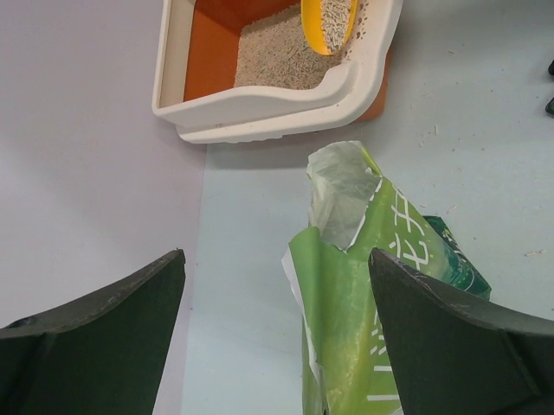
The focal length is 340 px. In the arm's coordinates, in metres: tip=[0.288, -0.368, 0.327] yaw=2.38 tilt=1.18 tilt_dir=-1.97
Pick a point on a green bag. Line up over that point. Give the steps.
Green bag: pixel (335, 313)
Spot straight below the gripper: (407, 255)
Offset right in the image ≈ -0.026 m
Offset up in the image ≈ -0.039 m
Image right, in the arm's axes = (cos(yaw), sin(yaw)) = (cos(2.38), sin(2.38)) = (-0.724, 0.690)
Image up, in the arm's axes = (-sin(yaw), cos(yaw)) = (-0.690, -0.724)
Move = offset right · image right + offset up · image up = -0.026 · (-0.724, 0.690) + (-0.039) · (-0.690, -0.724) = (0.046, 0.010) m
Target = tip + move = (0.288, -0.368) + (0.046, 0.010) = (0.334, -0.358) m
Length of the move = √(0.046² + 0.010²) = 0.047 m
Lined up to begin with (within 0.02 m)? 0.047 ≥ 0.02, so no
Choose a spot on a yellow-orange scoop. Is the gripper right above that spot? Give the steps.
Yellow-orange scoop: pixel (312, 15)
Spot straight below the gripper: (407, 255)
Offset right in the image ≈ -0.087 m
Offset up in the image ≈ 0.262 m
Image right, in the arm's axes = (cos(yaw), sin(yaw)) = (cos(2.38), sin(2.38)) = (-0.724, 0.690)
Image up, in the arm's axes = (-sin(yaw), cos(yaw)) = (-0.690, -0.724)
Move = offset right · image right + offset up · image up = -0.087 · (-0.724, 0.690) + 0.262 · (-0.690, -0.724) = (-0.118, -0.250) m
Target = tip + move = (0.288, -0.368) + (-0.118, -0.250) = (0.170, -0.618) m
Length of the move = √((-0.118)² + (-0.250)²) = 0.276 m
Lined up (within 0.02 m)? 0.276 ≥ 0.02, so no
